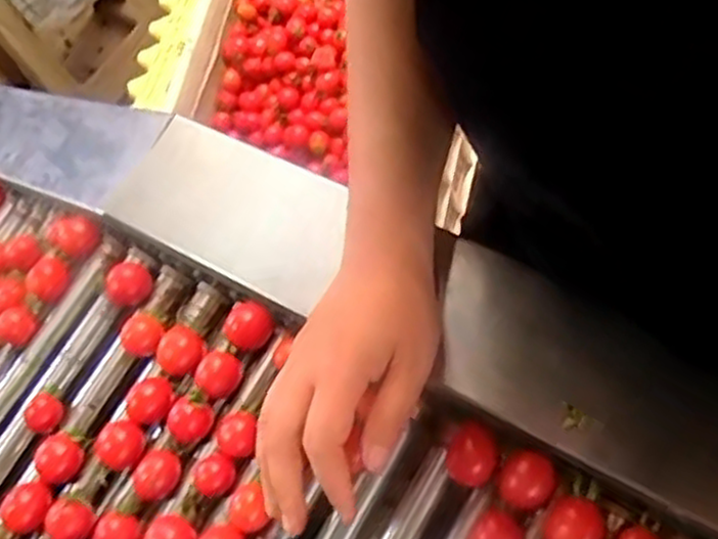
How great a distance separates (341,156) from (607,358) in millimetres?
623

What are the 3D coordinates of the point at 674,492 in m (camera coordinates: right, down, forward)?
(0.157, 0.111, 0.389)

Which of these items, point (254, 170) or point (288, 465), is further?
point (254, 170)

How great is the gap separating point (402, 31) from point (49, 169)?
1.029 ft

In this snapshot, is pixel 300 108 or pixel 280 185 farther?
pixel 300 108

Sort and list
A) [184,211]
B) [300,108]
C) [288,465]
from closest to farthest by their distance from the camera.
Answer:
[288,465] < [184,211] < [300,108]

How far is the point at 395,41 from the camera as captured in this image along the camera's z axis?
437 millimetres

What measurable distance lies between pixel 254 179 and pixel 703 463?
340 mm

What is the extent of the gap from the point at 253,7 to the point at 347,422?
810mm

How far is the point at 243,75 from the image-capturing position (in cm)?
102.6

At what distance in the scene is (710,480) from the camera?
387 millimetres

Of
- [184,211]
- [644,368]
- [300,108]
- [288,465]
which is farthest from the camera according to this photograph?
[300,108]

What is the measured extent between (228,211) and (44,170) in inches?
6.37

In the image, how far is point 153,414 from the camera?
482mm

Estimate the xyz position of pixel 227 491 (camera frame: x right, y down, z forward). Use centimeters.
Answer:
(-7.5, 12.7, 45.5)

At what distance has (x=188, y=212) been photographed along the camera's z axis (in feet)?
1.773

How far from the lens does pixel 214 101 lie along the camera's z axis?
3.377 ft

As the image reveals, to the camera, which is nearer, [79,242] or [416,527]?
[416,527]

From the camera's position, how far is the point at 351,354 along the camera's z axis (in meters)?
0.383

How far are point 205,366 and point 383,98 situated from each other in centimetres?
19.0

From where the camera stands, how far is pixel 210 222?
0.546 meters

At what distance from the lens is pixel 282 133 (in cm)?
102.1

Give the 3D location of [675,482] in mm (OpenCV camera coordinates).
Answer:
(158, 106, 390)
